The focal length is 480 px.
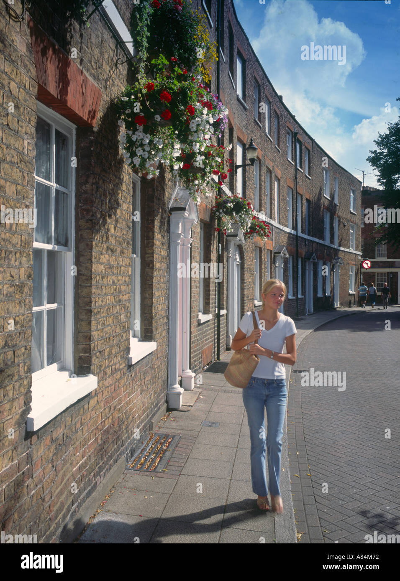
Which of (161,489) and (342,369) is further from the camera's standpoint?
(342,369)

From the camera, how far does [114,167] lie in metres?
4.29

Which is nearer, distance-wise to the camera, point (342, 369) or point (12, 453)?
point (12, 453)

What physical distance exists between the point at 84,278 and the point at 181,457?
7.83 feet

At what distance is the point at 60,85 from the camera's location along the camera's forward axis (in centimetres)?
310

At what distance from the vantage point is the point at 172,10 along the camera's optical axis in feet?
16.7

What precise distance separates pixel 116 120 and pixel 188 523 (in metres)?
3.48

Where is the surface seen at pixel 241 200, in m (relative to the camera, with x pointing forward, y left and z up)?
(10.86, -0.95, 2.06)

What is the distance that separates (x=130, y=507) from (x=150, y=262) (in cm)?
290

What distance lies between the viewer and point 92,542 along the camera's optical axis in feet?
10.8

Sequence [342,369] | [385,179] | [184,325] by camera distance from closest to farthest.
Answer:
[184,325]
[342,369]
[385,179]

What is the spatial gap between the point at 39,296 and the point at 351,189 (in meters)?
36.7

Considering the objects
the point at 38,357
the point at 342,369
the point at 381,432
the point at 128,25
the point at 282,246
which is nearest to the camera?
the point at 38,357

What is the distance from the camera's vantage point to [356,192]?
38188 mm

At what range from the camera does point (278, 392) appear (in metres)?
3.95

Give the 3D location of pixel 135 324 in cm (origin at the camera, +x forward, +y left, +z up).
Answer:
(578, 78, -41)

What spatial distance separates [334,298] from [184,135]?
30055 millimetres

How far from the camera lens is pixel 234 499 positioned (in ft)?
13.4

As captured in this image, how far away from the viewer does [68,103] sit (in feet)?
10.6

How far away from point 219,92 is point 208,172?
5.98m

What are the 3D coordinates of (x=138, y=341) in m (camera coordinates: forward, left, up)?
(5.80, 0.74, -0.62)

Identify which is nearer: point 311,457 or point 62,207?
point 62,207
